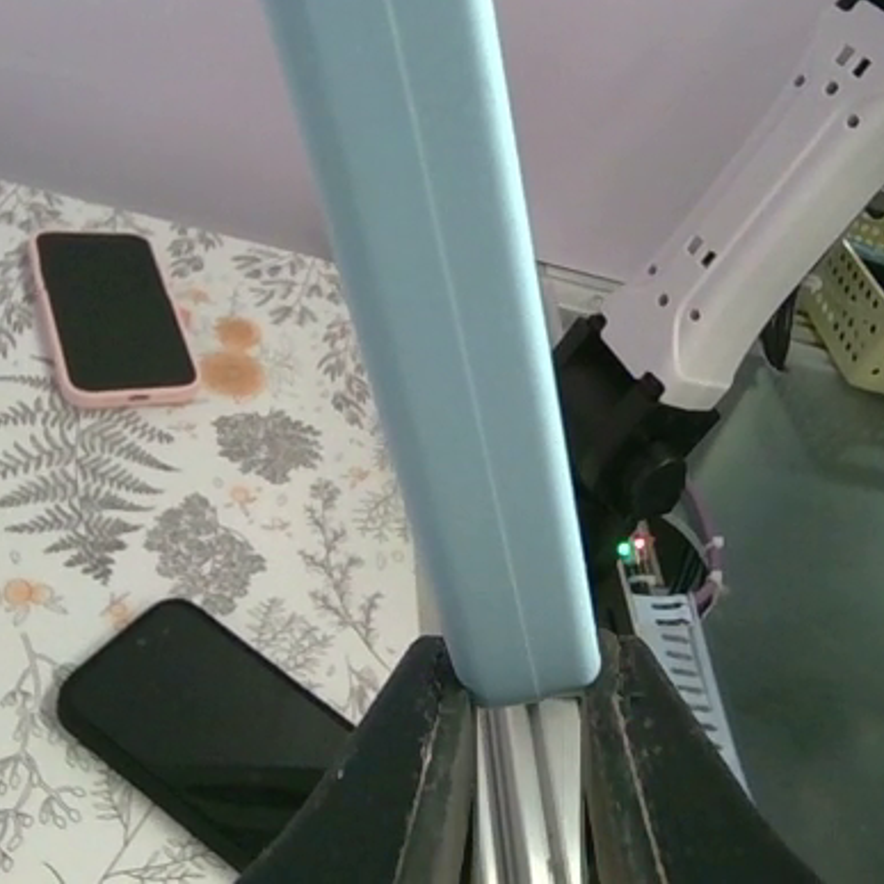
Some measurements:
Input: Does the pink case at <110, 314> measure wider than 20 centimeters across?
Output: No
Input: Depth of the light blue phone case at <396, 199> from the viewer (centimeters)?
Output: 6.1 centimeters
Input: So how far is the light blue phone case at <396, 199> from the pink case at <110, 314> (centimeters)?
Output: 57.4 centimeters
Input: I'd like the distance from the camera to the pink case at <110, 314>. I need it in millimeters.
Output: 586 millimeters
